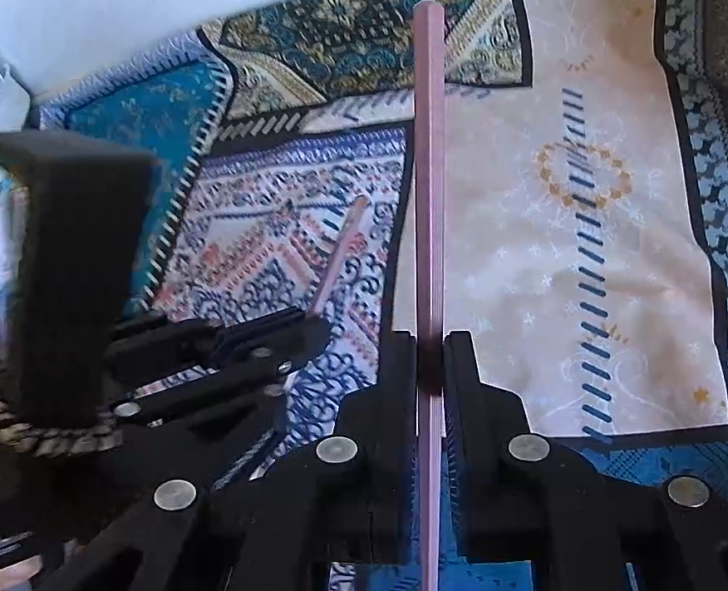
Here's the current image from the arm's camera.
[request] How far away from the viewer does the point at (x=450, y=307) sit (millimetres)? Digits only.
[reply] 254
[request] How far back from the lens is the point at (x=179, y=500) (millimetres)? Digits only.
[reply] 70
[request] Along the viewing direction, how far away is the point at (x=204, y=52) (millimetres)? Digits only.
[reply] 373
